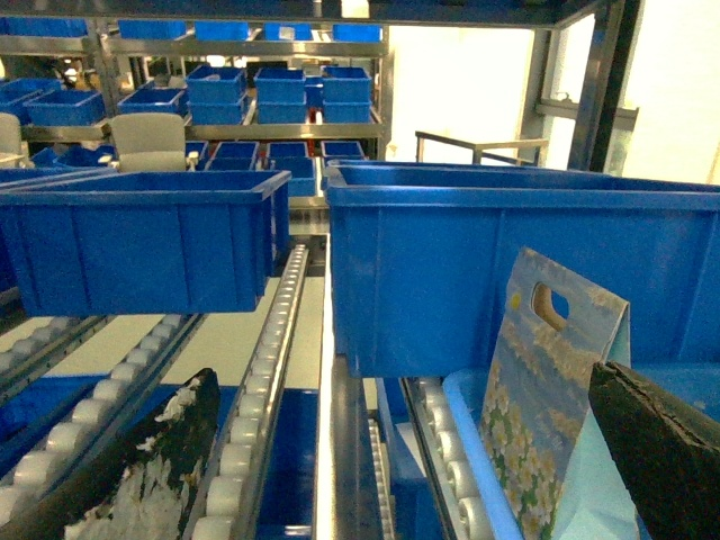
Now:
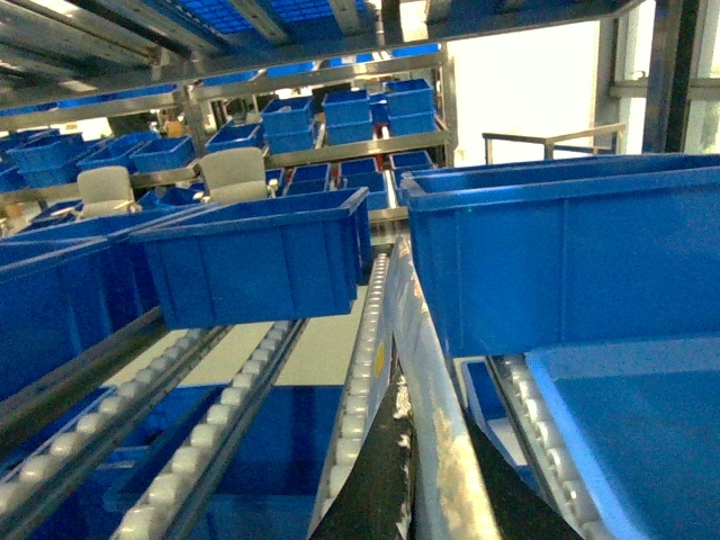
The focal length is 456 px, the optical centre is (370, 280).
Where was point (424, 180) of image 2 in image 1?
[349, 170]
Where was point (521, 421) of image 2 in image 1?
[432, 454]
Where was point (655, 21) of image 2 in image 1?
[592, 41]
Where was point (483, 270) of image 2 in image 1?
[404, 280]
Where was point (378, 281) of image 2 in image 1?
[292, 276]
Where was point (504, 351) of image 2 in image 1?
[421, 373]
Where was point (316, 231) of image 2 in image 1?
[221, 214]
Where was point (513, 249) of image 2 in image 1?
[440, 259]
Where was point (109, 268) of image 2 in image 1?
out of view
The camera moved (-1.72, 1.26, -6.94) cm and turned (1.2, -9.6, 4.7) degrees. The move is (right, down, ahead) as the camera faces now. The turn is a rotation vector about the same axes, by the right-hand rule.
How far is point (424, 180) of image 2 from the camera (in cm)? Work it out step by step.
In image 1: (349, 170)
Lens distortion: small
With the camera's turn undone = (349, 170) rotated by (-1.2, 9.6, -4.7) degrees = (417, 179)
Disparity in x = 417 - 424 = -7 px, too small to triangulate
Depth ~ 74.3 cm
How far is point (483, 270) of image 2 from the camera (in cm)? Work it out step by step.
In image 1: (404, 280)
Lens distortion: small
With the camera's turn undone = (404, 280) rotated by (-1.2, 9.6, -4.7) degrees = (483, 284)
Disparity in y = 284 - 270 = 14 px
Pixels from centre = 284 - 280 = 4 px
Depth = (focal length * move down - pixels from centre * move ahead) / disparity = (456 * 1.26 - 4 * (-6.94)) / 14 = (574.56 - (-27.76)) / 14 = 602.32 / 14 = 43.0 cm
